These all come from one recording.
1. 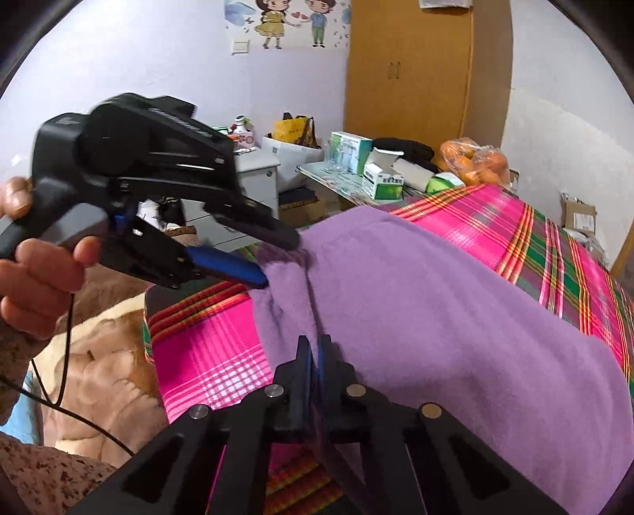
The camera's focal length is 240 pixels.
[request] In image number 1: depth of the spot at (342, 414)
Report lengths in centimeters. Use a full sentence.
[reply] The spot at (342, 414) sits 6.9 cm from the camera.
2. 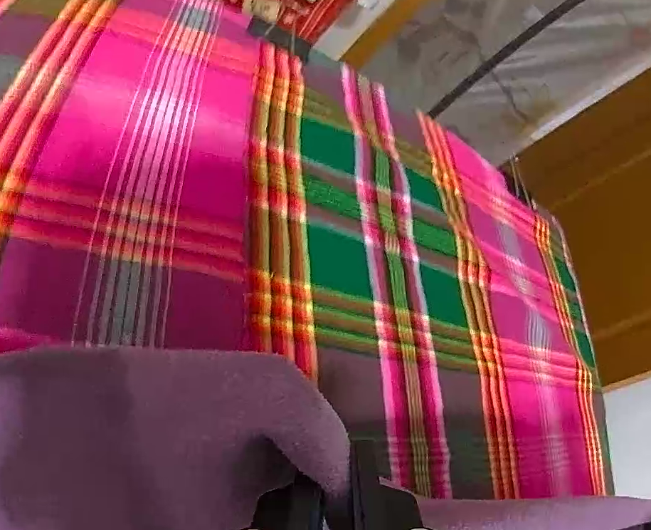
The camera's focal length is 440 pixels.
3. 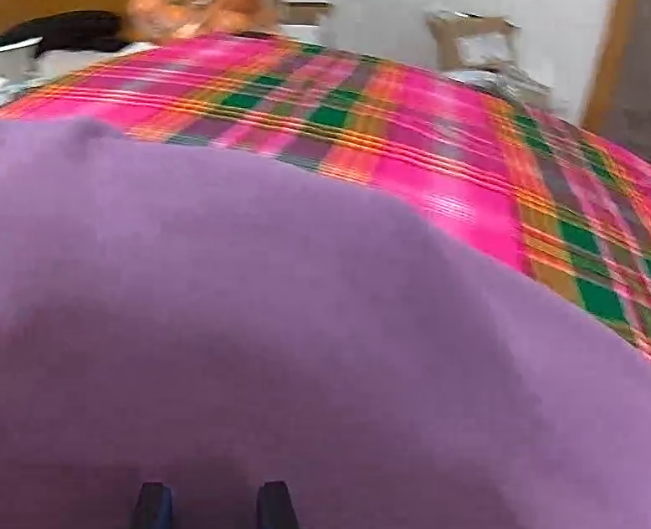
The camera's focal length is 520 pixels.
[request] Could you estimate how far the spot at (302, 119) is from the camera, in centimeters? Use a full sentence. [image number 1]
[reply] The spot at (302, 119) lies at roughly 97.9 cm from the camera.
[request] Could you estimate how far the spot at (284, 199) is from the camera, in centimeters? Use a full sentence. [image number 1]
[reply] The spot at (284, 199) has a depth from the camera of 125.6 cm.
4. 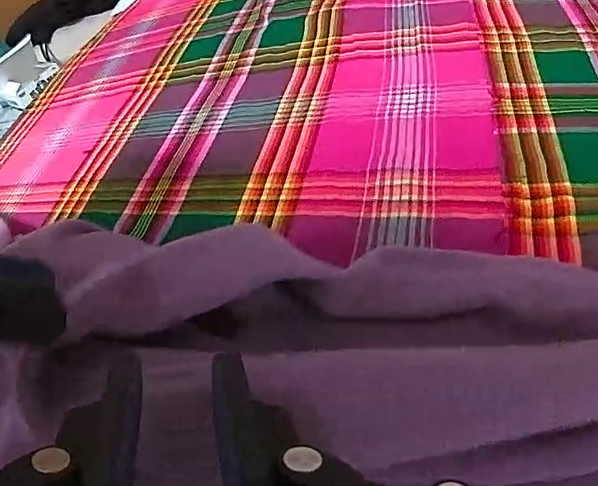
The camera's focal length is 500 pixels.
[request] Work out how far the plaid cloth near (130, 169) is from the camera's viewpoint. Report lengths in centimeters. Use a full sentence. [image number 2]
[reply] The picture puts the plaid cloth near (130, 169) at a depth of 17.2 cm.
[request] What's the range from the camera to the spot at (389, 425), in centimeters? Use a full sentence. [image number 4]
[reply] From where the picture was taken, the spot at (389, 425) is about 13.1 cm away.
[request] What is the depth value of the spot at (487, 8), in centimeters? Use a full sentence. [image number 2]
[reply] The z-distance from the camera to the spot at (487, 8) is 117.4 cm.
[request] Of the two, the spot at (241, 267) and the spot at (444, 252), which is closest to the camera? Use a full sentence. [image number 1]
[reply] When the spot at (241, 267) and the spot at (444, 252) are compared by distance to the camera, the closer is the spot at (241, 267).
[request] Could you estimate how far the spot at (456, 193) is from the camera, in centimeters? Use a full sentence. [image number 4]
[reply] Along the camera's viewing axis, the spot at (456, 193) is 20.9 cm out.
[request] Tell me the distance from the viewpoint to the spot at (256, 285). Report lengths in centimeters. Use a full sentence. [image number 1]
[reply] The z-distance from the camera to the spot at (256, 285) is 16.2 cm.
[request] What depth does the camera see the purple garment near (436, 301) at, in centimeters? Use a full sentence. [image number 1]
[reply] The camera sees the purple garment near (436, 301) at a depth of 15.2 cm.
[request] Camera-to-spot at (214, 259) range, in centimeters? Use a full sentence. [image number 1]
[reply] The estimated depth of the spot at (214, 259) from the camera is 14.9 cm.
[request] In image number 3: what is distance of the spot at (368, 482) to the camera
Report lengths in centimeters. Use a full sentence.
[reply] The spot at (368, 482) is at a depth of 13.6 cm.
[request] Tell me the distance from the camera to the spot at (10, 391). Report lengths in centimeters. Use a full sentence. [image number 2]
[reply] The spot at (10, 391) sits 10.1 cm from the camera.
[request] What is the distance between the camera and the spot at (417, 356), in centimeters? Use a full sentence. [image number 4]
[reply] The distance from the camera to the spot at (417, 356) is 13.7 cm.
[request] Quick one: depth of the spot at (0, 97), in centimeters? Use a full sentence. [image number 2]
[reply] The picture puts the spot at (0, 97) at a depth of 14.8 cm.
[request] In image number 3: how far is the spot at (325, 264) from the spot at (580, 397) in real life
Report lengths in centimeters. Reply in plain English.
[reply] Straight-line distance, the spot at (580, 397) to the spot at (325, 264): 10.6 cm.
